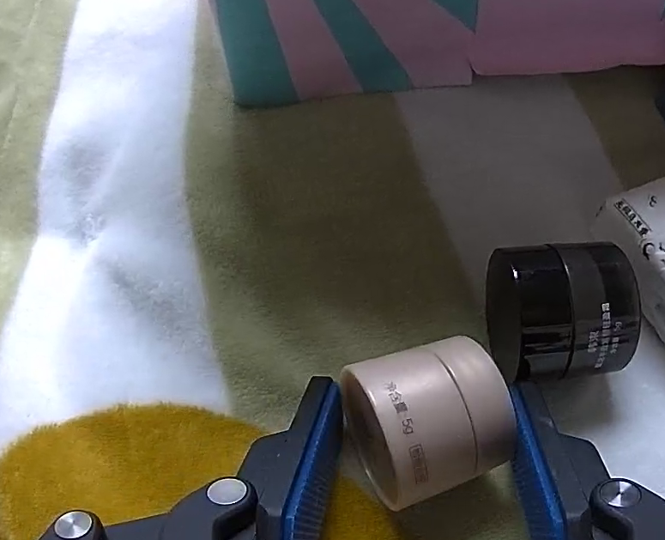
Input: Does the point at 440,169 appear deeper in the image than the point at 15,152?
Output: Nope.
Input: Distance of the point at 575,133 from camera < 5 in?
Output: Nope.
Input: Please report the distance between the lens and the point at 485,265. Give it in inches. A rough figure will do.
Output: 6 in.
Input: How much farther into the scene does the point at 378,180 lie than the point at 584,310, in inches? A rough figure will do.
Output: 2 in.
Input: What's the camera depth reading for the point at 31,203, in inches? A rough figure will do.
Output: 7 in.
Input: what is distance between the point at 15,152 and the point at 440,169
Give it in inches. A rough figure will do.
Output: 7 in.
